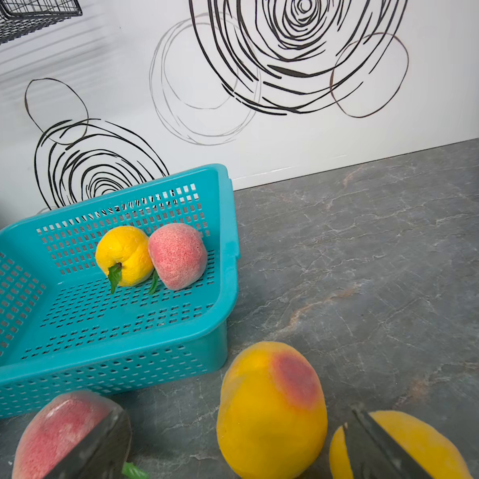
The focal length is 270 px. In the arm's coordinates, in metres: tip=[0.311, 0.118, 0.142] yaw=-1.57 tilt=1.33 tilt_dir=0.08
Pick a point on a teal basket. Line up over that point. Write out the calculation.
Teal basket: pixel (23, 331)
Going straight down, the gripper lands at: (286, 457)
Gap right in the image ~ -0.348 m
Gap up in the image ~ 0.156 m
Image right, in the arm's axes = (cos(yaw), sin(yaw)) = (cos(-1.57), sin(-1.57)) = (0.001, -1.000)
Image up, in the arm's axes = (-sin(yaw), cos(yaw)) = (1.000, 0.001)
Move = gap right * image right + gap up * image up = -0.348 * (0.001, -1.000) + 0.156 * (1.000, 0.001) = (0.156, 0.348) m
New position = tip + move = (0.311, 0.118) + (0.156, 0.348) = (0.467, 0.466) m
Distance to move = sqrt(0.156**2 + 0.348**2) = 0.381 m
Lined up to begin with (within 0.02 m)? 0.381 >= 0.02, so no
